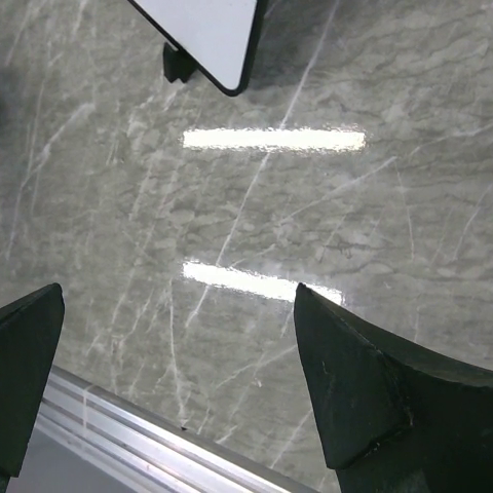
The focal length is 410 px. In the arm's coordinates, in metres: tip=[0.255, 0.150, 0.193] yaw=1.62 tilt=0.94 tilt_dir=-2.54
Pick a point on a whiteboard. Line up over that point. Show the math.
Whiteboard: pixel (218, 31)
Spot straight below the gripper: (331, 245)
Error right in the image ≈ -0.067 m
Error up in the image ≈ 0.148 m
Image right, in the arm's axes = (cos(yaw), sin(yaw)) = (cos(1.62), sin(1.62)) = (-0.049, 0.999)
Image up, in the arm's axes = (-sin(yaw), cos(yaw)) = (-0.999, -0.049)
Move = error right * image right + error up * image up = -0.067 * (-0.049, 0.999) + 0.148 * (-0.999, -0.049) = (-0.145, -0.074) m
New position = tip + move = (0.255, 0.150) + (-0.145, -0.074) = (0.110, 0.076) m
Distance to move = sqrt((-0.145)^2 + (-0.074)^2) = 0.163 m
Lined up already (within 0.02 m)? 0.163 >= 0.02, so no
